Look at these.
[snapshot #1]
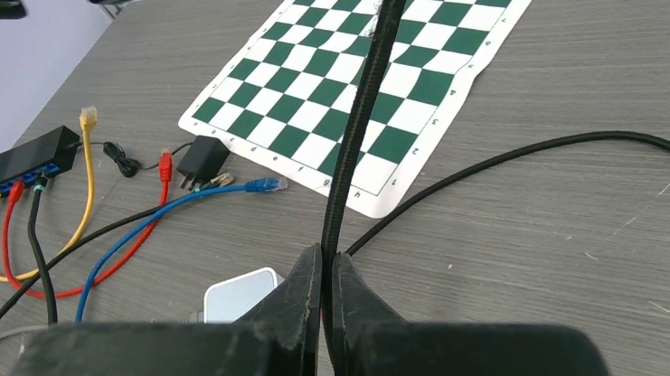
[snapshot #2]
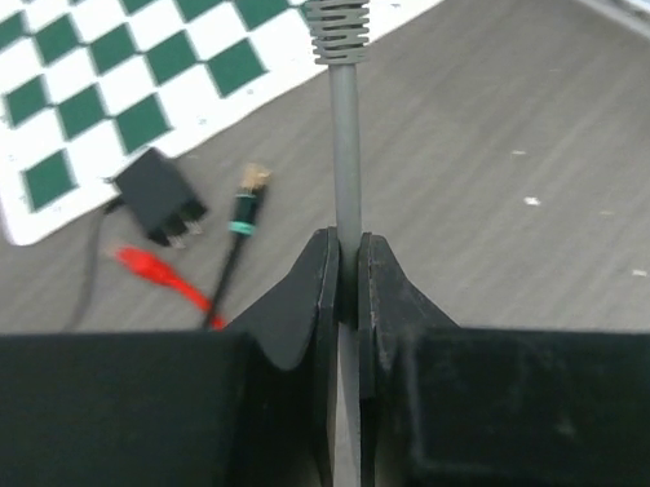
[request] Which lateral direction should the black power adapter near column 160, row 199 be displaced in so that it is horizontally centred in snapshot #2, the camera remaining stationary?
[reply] Right.
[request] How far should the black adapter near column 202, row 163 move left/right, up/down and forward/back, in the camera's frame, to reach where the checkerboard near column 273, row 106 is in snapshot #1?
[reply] Right 70 millimetres; up 73 millimetres; forward 41 millimetres.
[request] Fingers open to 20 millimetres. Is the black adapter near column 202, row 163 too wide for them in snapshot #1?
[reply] Yep.
